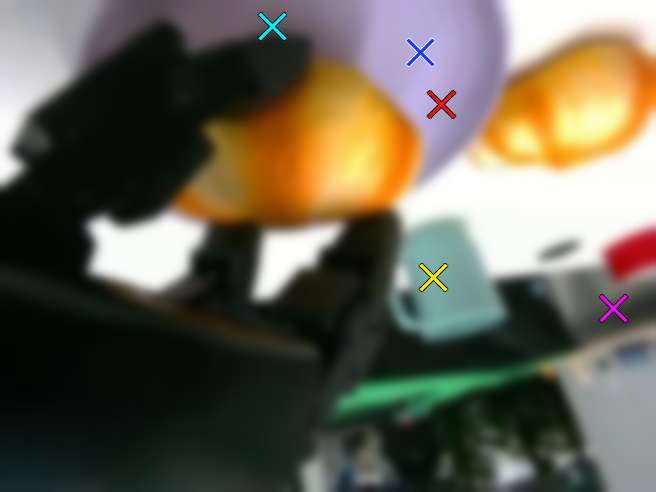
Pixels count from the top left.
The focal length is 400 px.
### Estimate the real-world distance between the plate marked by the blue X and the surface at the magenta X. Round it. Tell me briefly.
Around 185 centimeters, point to point.

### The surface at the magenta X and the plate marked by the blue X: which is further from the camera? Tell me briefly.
The surface at the magenta X, by depth.

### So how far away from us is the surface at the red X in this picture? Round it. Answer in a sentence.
I'd say 22 centimeters.

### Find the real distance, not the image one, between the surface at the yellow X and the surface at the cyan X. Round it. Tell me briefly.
Roughly 25 centimeters in a straight line.

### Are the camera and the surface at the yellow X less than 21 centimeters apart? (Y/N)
N

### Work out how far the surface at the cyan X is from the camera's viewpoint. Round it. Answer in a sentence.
The surface at the cyan X sits about 17 centimeters away.

